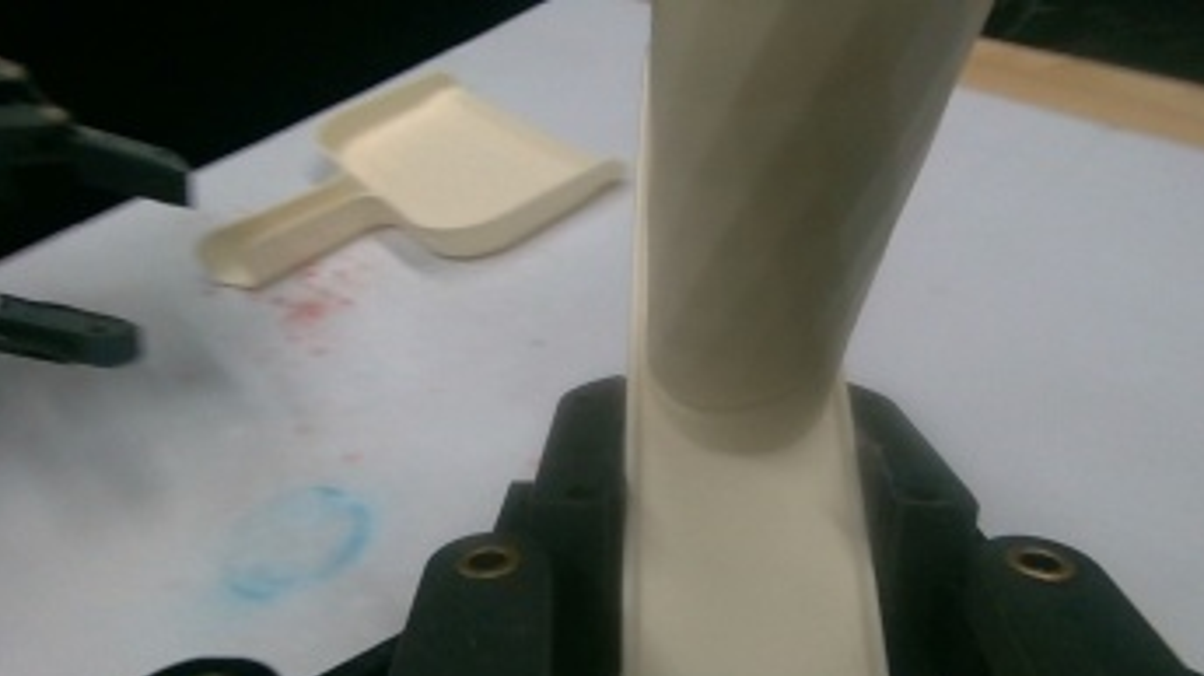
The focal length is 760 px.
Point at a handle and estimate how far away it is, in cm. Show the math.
Position in the image: (295, 232)
Edges: (211, 270), (377, 197)
Apparent size = √((377 − 211)² + (270 − 197)²) = 181 px
Physical size ≈ 8.6 cm
Distance = focal length × physical size / apparent size = 760 × 8.6 / 181 = 36.1 cm
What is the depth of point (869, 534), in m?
0.086
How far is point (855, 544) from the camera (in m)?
0.084
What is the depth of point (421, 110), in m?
0.463
